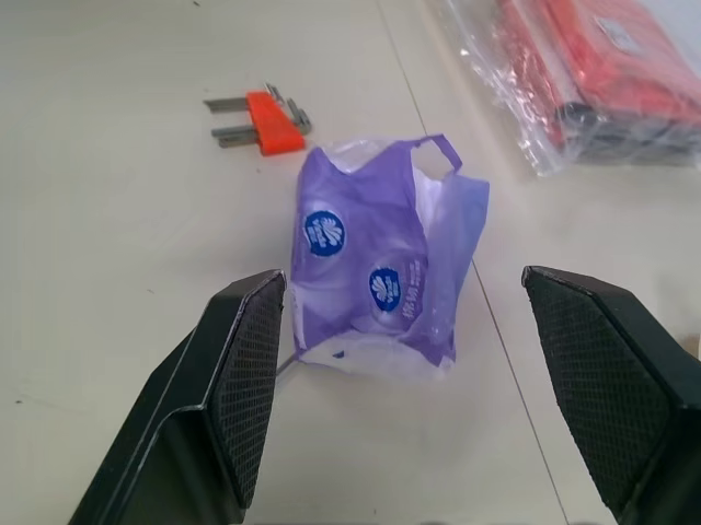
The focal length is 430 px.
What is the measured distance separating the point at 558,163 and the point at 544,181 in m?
0.029

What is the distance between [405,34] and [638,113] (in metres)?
0.235

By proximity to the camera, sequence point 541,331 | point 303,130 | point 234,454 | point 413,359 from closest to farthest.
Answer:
point 234,454, point 541,331, point 413,359, point 303,130

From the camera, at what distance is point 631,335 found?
66 millimetres

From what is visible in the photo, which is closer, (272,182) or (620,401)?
(620,401)

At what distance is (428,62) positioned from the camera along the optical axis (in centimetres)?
40.7

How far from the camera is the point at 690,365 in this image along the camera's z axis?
61mm

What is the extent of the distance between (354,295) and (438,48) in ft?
1.017

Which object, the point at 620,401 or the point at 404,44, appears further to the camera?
the point at 404,44

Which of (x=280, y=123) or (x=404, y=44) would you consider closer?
(x=280, y=123)

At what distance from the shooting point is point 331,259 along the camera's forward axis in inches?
9.08

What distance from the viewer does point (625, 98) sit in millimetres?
405

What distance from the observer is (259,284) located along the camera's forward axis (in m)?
0.087

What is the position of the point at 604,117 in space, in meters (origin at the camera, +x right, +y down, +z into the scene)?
(0.239, -0.134, 0.394)

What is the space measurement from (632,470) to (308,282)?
17.3 centimetres

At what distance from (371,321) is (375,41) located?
11.53 inches

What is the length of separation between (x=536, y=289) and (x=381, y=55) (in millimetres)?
351

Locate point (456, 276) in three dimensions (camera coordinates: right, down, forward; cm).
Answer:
(6.3, 0.8, 24.3)

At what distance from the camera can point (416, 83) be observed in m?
0.390

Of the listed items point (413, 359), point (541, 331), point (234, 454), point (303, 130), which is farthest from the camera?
point (303, 130)

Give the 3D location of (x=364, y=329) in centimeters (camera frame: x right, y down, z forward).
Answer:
(1.0, 3.4, 21.7)

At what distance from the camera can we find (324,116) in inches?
12.81

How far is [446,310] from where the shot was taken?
0.225m
